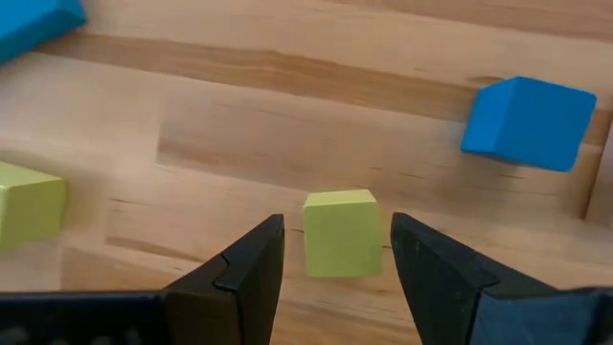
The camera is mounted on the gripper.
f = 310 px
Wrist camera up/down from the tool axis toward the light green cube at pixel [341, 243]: down
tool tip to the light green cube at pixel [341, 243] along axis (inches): 0.3
